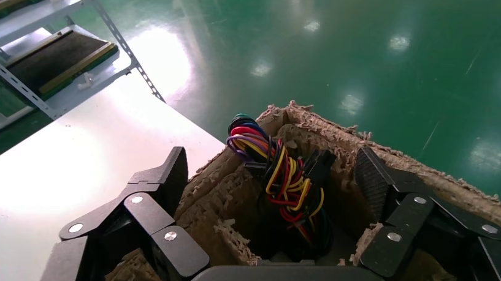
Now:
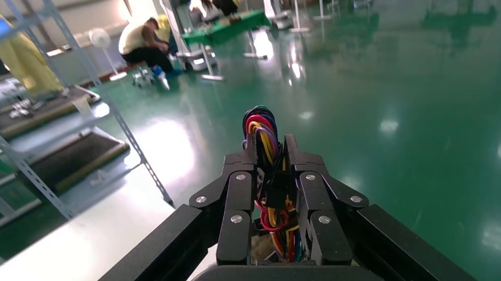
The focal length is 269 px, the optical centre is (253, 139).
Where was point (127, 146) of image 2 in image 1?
[115, 47]
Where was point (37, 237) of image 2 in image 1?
hidden
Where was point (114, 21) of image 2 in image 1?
out of view
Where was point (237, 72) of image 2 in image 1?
out of view
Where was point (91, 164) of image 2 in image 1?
[75, 66]
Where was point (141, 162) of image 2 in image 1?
[133, 65]
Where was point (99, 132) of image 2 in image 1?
[81, 31]
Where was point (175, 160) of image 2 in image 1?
[171, 67]
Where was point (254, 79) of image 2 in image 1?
out of view
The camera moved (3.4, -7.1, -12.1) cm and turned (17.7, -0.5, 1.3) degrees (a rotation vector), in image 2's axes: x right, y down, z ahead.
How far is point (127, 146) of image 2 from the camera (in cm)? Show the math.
In image 1: (115, 47)
Lens distortion: small
Without the rotation = (115, 47) rotated by (-17.7, 0.5, -1.3) degrees = (124, 137)
Parallax in y = 137 − 146 = -9 px, too small to triangulate
Depth by eye ≈ 175.5 cm
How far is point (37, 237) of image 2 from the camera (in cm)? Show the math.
In image 1: hidden, so can't triangulate
Depth by eye ≈ 175.3 cm
